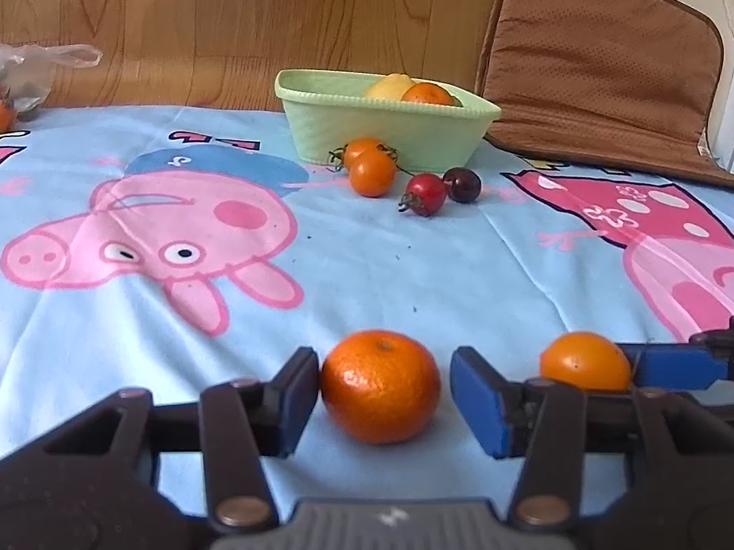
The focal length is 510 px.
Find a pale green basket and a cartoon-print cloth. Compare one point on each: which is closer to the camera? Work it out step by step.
Pale green basket: pixel (325, 105), depth ~ 33.7 cm
Cartoon-print cloth: pixel (14, 278), depth ~ 18.9 cm
Compare the depths: 18.9 < 33.7
Closer: cartoon-print cloth
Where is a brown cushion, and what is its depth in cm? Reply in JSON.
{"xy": [598, 69], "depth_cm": 58.2}
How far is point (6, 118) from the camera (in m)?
0.368
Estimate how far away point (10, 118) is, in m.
0.373
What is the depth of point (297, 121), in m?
0.351
